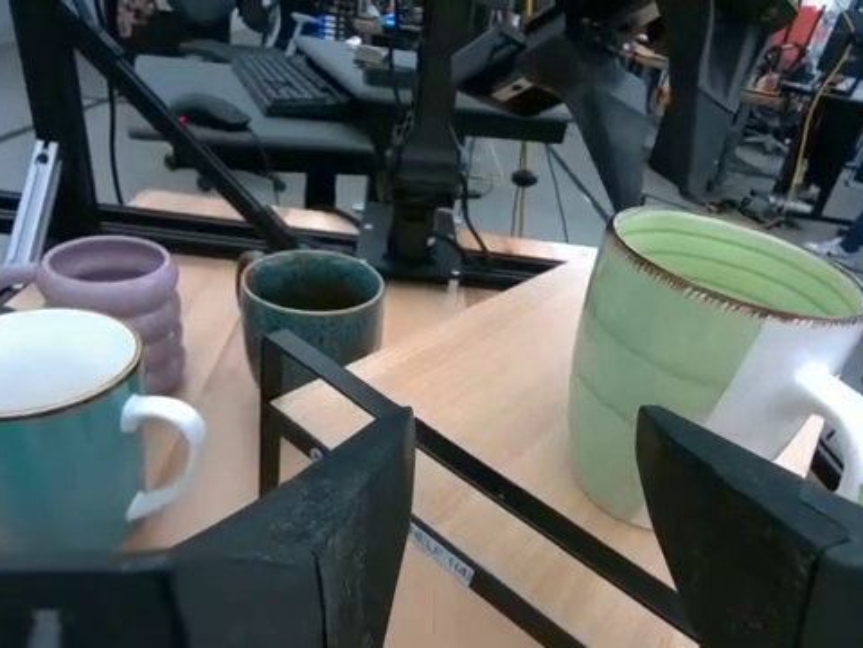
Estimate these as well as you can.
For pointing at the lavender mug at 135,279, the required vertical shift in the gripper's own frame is down.
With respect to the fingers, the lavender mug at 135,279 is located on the left.
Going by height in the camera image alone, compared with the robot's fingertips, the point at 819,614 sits lower.
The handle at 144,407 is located 27 centimetres from the end effector's fingertips.
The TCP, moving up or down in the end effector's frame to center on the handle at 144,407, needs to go 9 centimetres down.
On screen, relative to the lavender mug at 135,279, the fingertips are lower.
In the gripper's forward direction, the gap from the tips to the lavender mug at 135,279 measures 29 centimetres.
